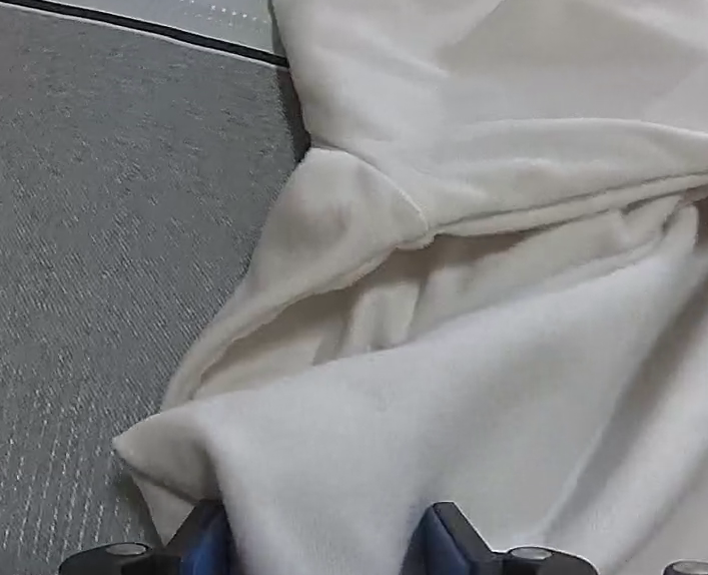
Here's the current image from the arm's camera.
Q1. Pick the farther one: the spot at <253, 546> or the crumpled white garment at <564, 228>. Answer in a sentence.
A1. From the camera's viewpoint, the farther of the spot at <253, 546> and the crumpled white garment at <564, 228> is the crumpled white garment at <564, 228>.

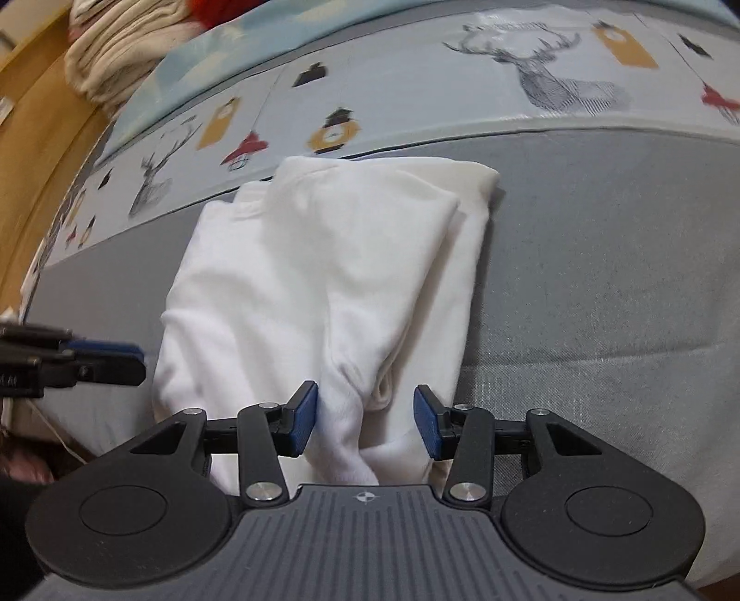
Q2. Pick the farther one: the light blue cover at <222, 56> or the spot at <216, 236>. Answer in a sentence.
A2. From the camera's viewpoint, the farther of the light blue cover at <222, 56> and the spot at <216, 236> is the light blue cover at <222, 56>.

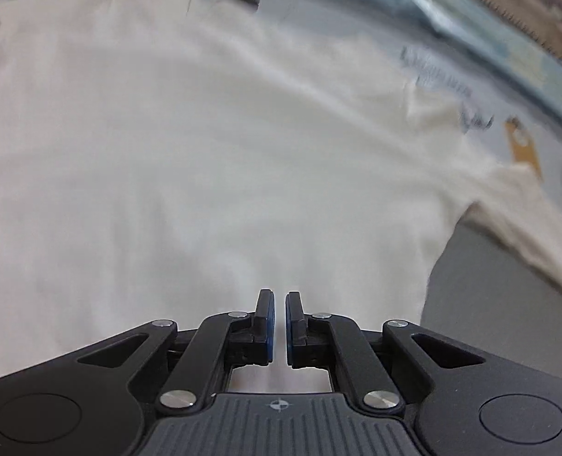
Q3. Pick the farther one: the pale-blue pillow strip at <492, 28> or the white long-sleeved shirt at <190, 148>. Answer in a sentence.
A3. From the camera's viewpoint, the farther of the pale-blue pillow strip at <492, 28> and the white long-sleeved shirt at <190, 148> is the pale-blue pillow strip.

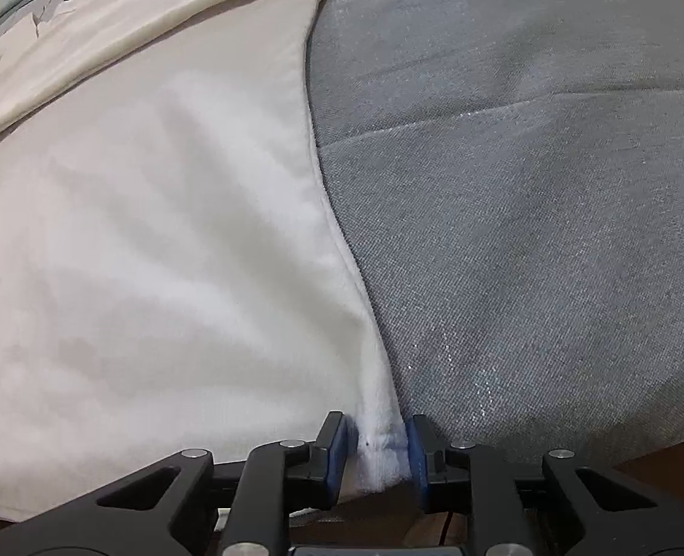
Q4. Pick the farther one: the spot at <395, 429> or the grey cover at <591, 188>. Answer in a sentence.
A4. From the camera's viewpoint, the farther of the spot at <395, 429> and the grey cover at <591, 188> is the grey cover at <591, 188>.

